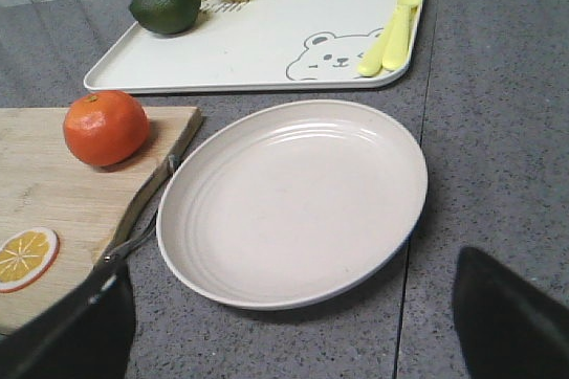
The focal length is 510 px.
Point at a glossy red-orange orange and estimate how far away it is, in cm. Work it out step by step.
Position in the image: (107, 126)
Endpoints: (67, 146), (141, 109)
Span in the image = √((141 − 67)² + (146 − 109)²) = 83 px
Physical span ≈ 7.0 cm
Distance = focal length × physical span ÷ span in the image = 510 × 7.0 ÷ 83 = 43.0 cm
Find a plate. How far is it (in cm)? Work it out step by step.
Position in the image: (298, 200)
Endpoints: (169, 267), (416, 143)
Span in the image = √((416 − 169)² + (267 − 143)²) = 276 px
Physical span ≈ 19.0 cm
Distance = focal length × physical span ÷ span in the image = 510 × 19.0 ÷ 276 = 35.1 cm
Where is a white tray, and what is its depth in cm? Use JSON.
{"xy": [298, 35], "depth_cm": 58.1}
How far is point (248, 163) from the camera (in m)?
0.436
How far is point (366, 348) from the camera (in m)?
0.291
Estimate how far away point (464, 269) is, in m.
0.108
